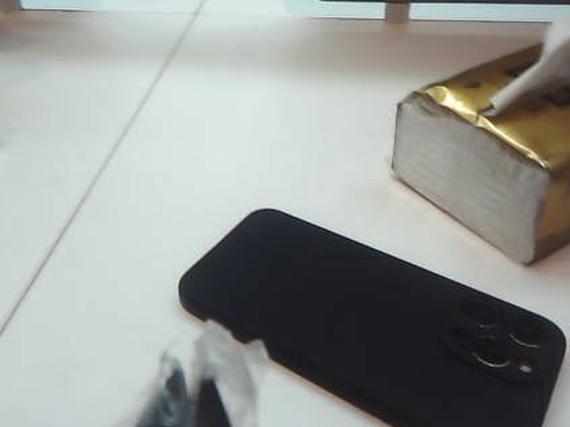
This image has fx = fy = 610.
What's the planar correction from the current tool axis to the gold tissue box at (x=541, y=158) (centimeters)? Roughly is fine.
14 centimeters right, then 6 centimeters down
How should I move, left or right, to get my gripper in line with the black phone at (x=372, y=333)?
right
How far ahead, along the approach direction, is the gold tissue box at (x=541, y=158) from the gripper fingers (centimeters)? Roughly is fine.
approx. 18 centimeters
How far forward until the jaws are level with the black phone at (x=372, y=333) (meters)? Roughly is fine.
approx. 0.13 meters
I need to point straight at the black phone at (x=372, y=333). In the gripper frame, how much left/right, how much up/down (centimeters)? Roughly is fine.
6 centimeters right, then 12 centimeters down
